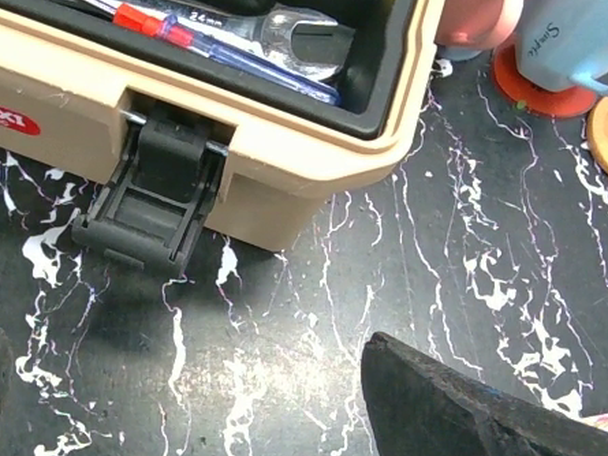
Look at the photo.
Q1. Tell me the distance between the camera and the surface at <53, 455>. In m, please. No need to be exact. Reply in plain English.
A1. Looking through the camera, the surface at <53, 455> is about 0.33 m away.

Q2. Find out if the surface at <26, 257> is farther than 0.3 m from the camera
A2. Yes

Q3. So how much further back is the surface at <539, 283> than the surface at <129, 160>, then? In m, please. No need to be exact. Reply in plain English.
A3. Along the optical axis, the surface at <539, 283> is offset behind the surface at <129, 160> by 0.18 m.

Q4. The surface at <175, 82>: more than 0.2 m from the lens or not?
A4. Yes

